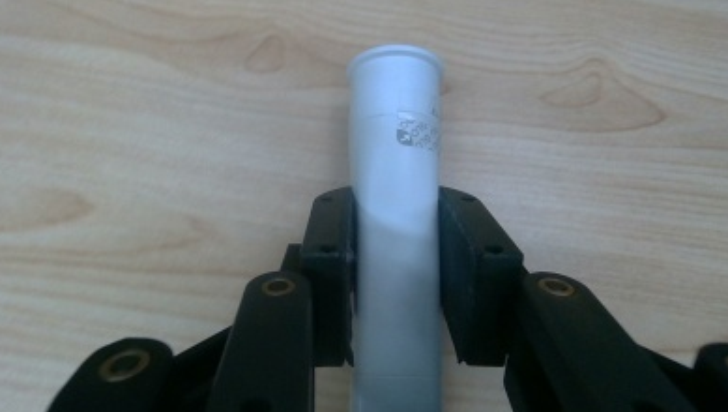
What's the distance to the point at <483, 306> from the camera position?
2.9 inches.
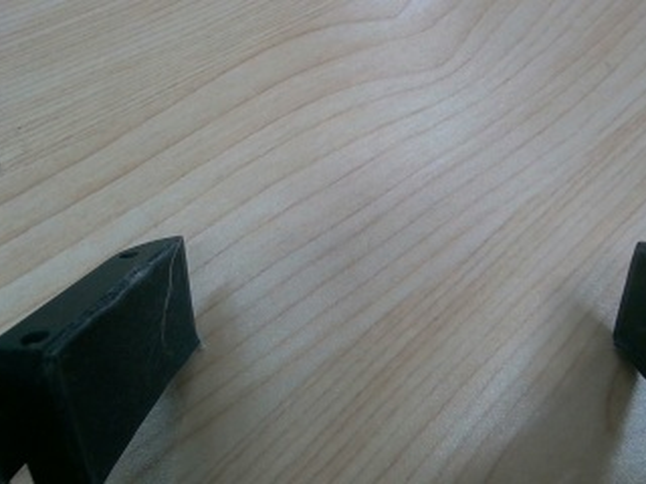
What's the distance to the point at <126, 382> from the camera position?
2.7 inches.
